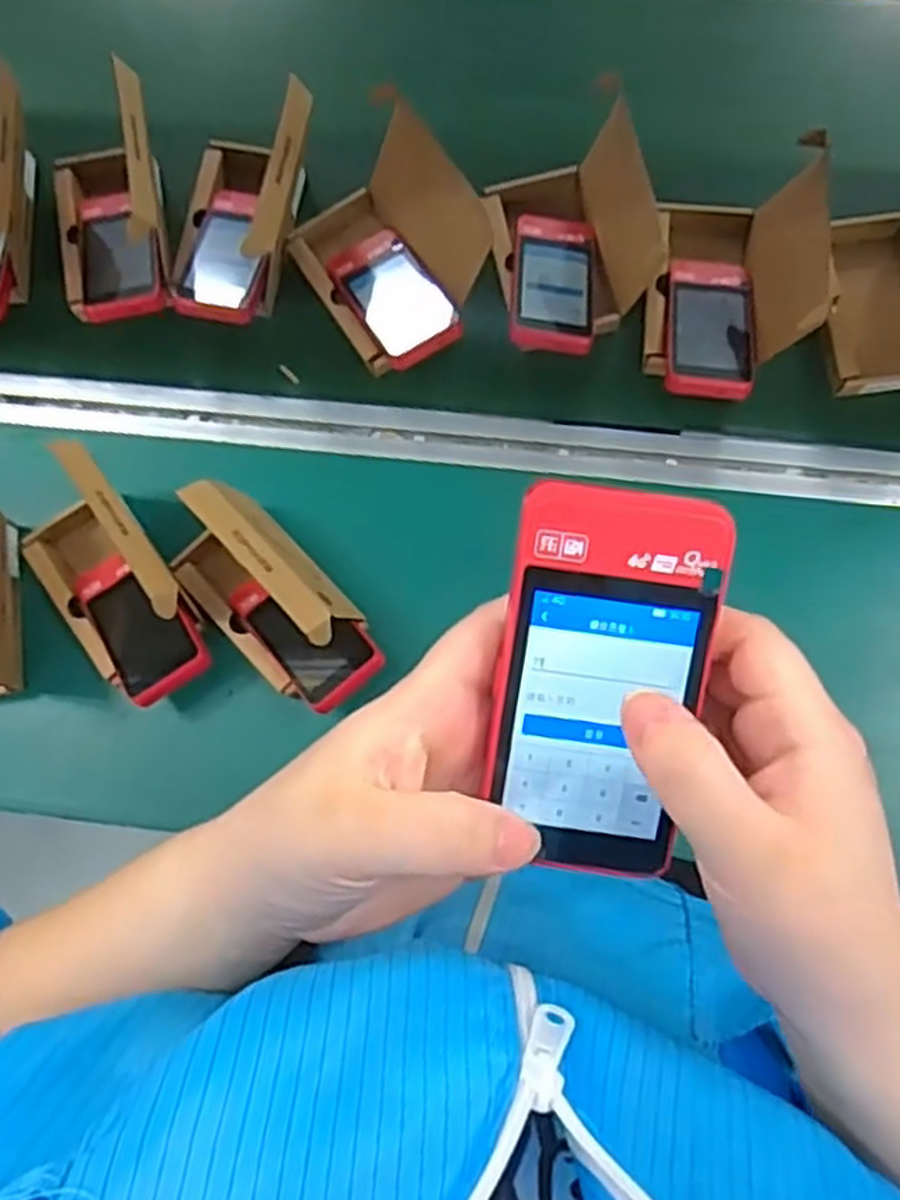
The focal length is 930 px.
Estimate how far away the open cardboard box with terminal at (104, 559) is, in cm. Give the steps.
Edge pixels: (51, 446), (200, 675)
Actual size ≈ 19.4 cm
Apparent size = sqrt((200 - 51)^2 + (675 - 446)^2) = 273 px
Distance from the camera = focal length * actual size / apparent size = 930 * 19.4 / 273 = 66.1 cm
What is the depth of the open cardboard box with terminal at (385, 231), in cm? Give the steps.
Edge pixels: (394, 91), (374, 375)
Actual size ≈ 22.2 cm
Apparent size = sqrt((394 - 374)^2 + (375 - 91)^2) = 285 px
Distance from the camera = focal length * actual size / apparent size = 930 * 22.2 / 285 = 72.4 cm
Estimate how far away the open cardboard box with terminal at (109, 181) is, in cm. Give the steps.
Edge pixels: (113, 55), (143, 317)
Actual size ≈ 20.6 cm
Apparent size = sqrt((143 - 113)^2 + (317 - 55)^2) = 264 px
Distance from the camera = focal length * actual size / apparent size = 930 * 20.6 / 264 = 72.6 cm
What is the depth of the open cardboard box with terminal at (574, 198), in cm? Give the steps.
Edge pixels: (619, 93), (520, 348)
Actual size ≈ 21.2 cm
Apparent size = sqrt((619 - 520)^2 + (348 - 93)^2) = 274 px
Distance from the camera = focal length * actual size / apparent size = 930 * 21.2 / 274 = 72.0 cm
